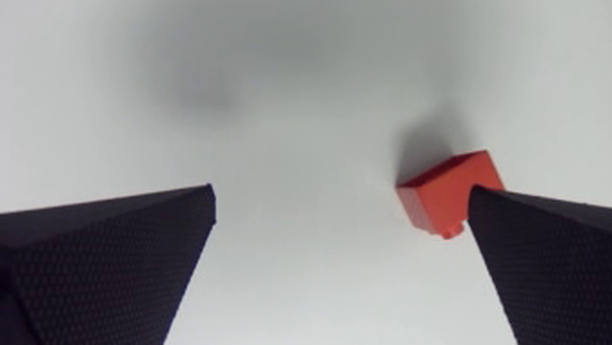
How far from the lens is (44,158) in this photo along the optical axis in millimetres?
166

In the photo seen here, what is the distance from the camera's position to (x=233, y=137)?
6.68 inches

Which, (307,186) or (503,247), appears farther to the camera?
(307,186)

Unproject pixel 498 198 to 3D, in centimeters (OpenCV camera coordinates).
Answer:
(4.3, 0.7, 8.7)

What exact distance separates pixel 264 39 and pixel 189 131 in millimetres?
51

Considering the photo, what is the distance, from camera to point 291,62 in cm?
17.1

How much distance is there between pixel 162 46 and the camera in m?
0.169

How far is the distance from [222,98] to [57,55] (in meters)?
0.088

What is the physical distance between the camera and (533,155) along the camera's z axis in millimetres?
174

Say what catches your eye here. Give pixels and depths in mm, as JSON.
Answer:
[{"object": "small red brick", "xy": [449, 187], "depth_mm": 141}]

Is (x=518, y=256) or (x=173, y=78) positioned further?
(x=173, y=78)

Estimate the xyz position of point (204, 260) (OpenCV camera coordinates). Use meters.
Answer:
(-0.043, 0.038, 0.168)

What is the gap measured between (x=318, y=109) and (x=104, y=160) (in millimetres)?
97

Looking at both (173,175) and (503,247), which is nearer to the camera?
(503,247)

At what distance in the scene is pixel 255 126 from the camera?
0.170 meters

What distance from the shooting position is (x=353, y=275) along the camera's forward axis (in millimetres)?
170

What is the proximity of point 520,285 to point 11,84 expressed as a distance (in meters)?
0.222

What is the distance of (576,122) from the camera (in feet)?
0.575
